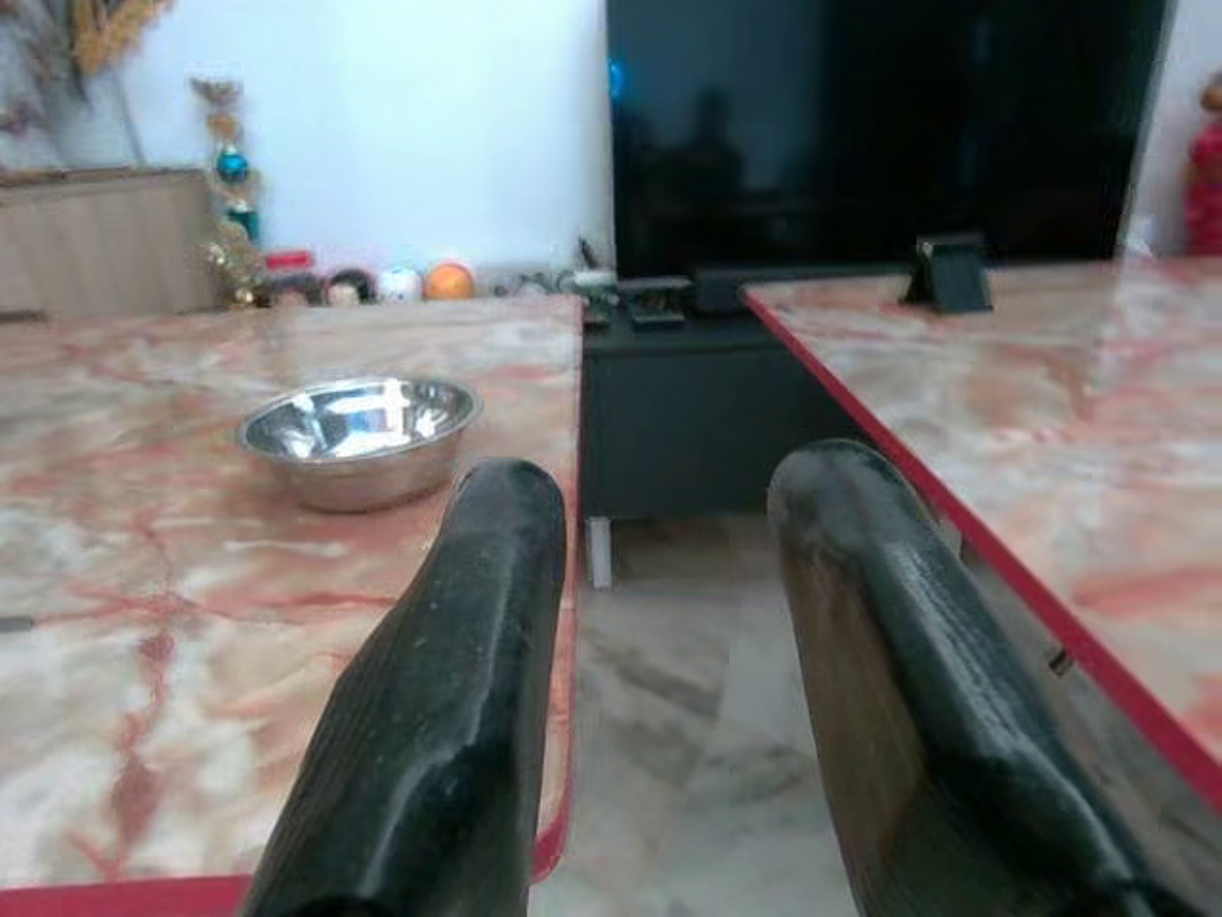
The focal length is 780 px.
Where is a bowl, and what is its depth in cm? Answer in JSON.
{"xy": [384, 421], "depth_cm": 51.9}
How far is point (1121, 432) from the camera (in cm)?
50.9
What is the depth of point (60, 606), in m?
0.373
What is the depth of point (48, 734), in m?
0.291
